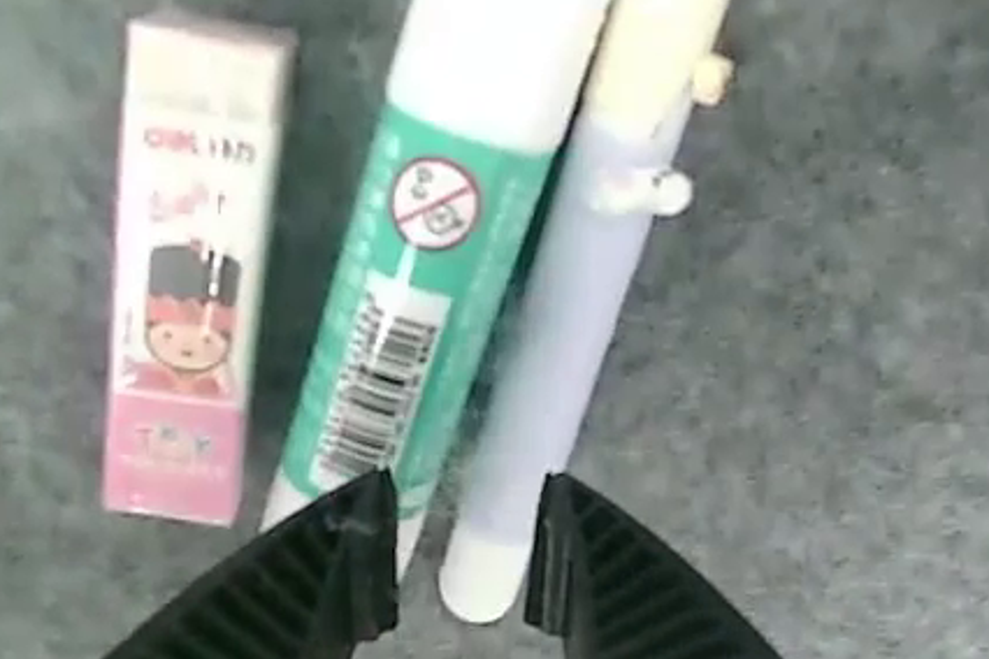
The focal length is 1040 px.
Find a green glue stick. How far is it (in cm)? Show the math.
Location: (446, 205)
Edge pixels: (353, 206), (515, 257)
Span in the image = sqrt((515 - 353)^2 + (257 - 206)^2) = 170 px
Real span: about 2.0 cm
Depth = focal length * real span / span in the image = 1040 * 2.0 / 170 = 12.2 cm
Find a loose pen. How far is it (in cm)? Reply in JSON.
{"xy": [618, 182], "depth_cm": 12.3}
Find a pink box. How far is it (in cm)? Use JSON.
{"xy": [193, 263], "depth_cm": 12.0}
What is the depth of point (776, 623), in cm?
16.0
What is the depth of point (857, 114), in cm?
12.9
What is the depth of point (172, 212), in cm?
11.7
